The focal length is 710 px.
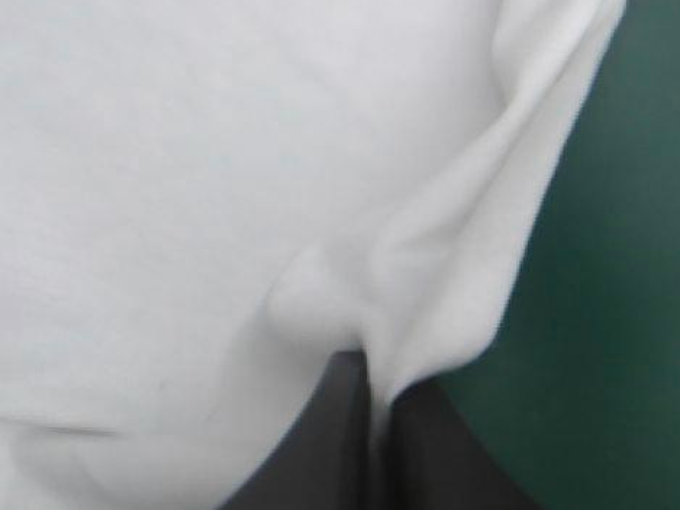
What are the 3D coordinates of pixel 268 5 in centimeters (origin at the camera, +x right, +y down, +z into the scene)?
(-2.3, -8.0, 22.8)

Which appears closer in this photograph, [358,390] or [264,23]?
[358,390]

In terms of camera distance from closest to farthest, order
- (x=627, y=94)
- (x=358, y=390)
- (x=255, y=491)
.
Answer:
(x=255, y=491) < (x=358, y=390) < (x=627, y=94)

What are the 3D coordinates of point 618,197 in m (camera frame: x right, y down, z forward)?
(0.085, -0.017, 0.215)

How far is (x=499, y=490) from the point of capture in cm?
8.0

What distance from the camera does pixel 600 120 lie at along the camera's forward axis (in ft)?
0.696

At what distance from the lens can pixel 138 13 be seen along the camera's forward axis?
0.239 metres

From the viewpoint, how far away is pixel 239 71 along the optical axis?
0.231 meters

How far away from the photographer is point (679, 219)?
0.692 ft

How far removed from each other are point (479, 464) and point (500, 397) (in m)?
0.155

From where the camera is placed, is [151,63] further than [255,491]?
Yes

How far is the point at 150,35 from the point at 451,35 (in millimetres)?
100

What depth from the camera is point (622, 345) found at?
222mm

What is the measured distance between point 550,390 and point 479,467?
15.5 cm

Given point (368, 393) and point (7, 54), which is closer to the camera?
point (368, 393)

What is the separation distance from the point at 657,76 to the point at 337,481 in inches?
6.84

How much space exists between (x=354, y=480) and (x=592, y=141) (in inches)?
6.31

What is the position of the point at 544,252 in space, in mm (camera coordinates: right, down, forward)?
(64, -1, 223)

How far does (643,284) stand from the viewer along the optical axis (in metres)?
0.217

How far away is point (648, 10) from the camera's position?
0.203 m

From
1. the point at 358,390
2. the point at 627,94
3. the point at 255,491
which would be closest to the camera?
the point at 255,491

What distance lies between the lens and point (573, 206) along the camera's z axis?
0.716ft

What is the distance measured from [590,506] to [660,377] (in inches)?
1.88
